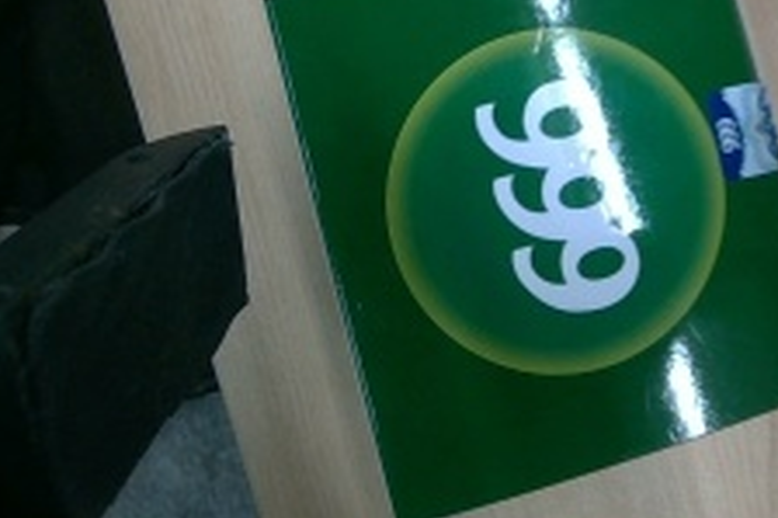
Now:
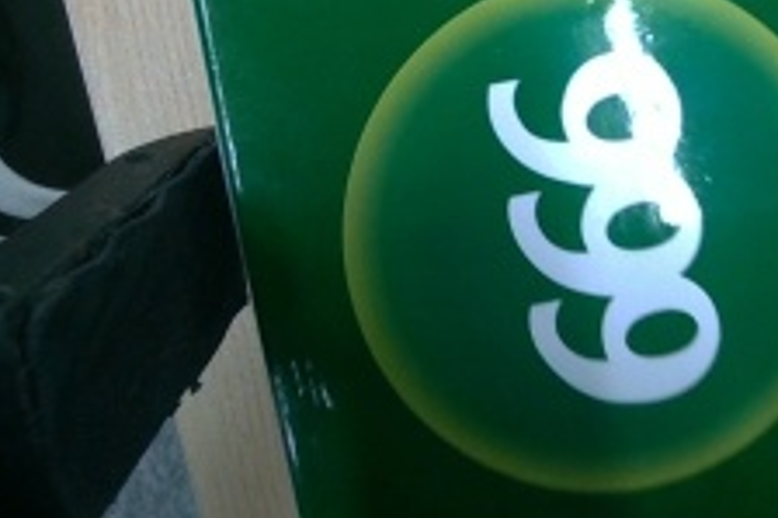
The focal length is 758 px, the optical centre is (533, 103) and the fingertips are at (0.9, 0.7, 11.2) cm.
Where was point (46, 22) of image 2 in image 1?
[87, 106]
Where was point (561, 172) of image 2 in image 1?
[526, 160]
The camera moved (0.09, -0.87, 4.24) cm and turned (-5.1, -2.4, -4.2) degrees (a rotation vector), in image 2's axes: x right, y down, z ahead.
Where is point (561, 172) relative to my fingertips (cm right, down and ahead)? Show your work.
Same point in image 1: (526, 160)
Lens distortion: small
With the camera's turn undone = (526, 160) rotated by (5.1, 2.4, 4.2) degrees = (556, 93)
Shift in y = 93 - 172 = -79 px
Pixels from centre = 93 - 103 = -10 px
Depth = (focal length * move down - pixels from centre * move ahead) / shift = (758 * (-0.87) - (-10) * 4.24) / (-79) = (-659.46 - (-42.4)) / (-79) = -617.06 / (-79) = 7.8 cm
Right of the camera = (x - centre x) * depth / focal length = (561 - 533) * 7.8 / 758 = 0.3 cm
Down from the camera = (y - centre y) * depth / focal length = (172 - 103) * 7.8 / 758 = 0.7 cm
Offset = (right, down, depth) - fingertips = (0.3, 0.7, 7.8) - (0.9, 0.7, 11.2) = (-0.6, 0.0, -3.4) cm
If I closed now, would that point be between the fingertips? maybe
